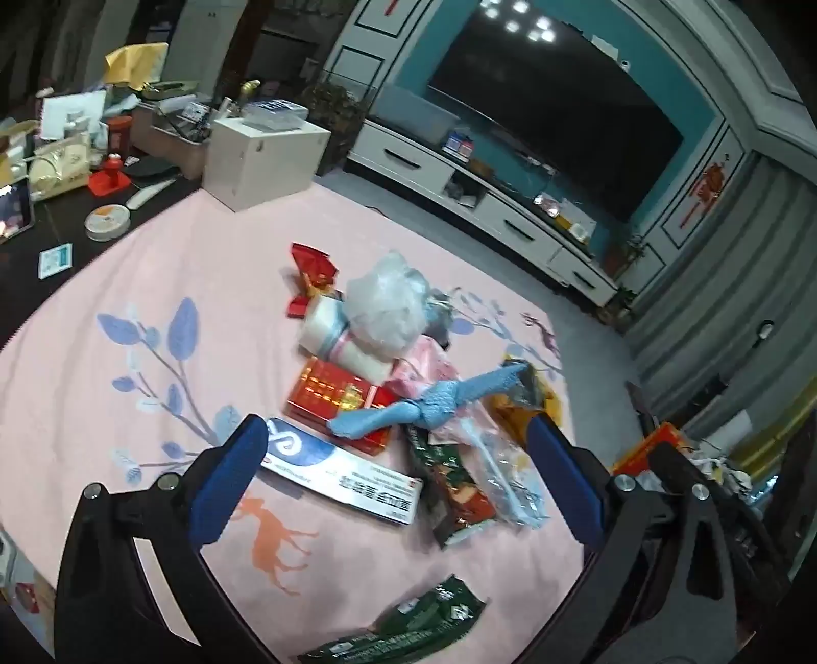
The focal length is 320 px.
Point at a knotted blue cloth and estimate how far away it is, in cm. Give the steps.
Pixel: (438, 404)
Edge pixels: (425, 391), (436, 428)
Size in pixels = √((436 − 425)² + (428 − 391)²) = 39 px
True size ≈ 3.3 cm
Distance from the camera = focal length × true size / size in pixels = 320 × 3.3 / 39 = 27.1 cm
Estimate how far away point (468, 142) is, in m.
1.62
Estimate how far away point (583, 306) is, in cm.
212.4
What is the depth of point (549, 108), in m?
1.47
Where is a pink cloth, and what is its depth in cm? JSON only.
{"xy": [199, 286], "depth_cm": 28.8}
